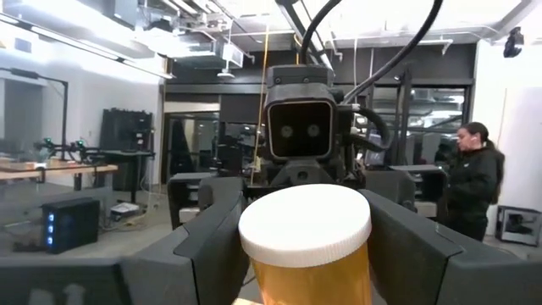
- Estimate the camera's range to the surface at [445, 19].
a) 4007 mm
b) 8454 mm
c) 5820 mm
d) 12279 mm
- a
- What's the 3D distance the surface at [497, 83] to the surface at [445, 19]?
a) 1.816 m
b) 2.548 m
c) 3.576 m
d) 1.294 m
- d
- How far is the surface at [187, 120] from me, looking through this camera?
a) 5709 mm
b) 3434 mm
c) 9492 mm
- a
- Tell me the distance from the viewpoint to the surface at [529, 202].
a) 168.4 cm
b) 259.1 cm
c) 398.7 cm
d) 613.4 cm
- c
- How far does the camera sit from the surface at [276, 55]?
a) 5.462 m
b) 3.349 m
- a
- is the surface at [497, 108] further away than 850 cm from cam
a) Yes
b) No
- b
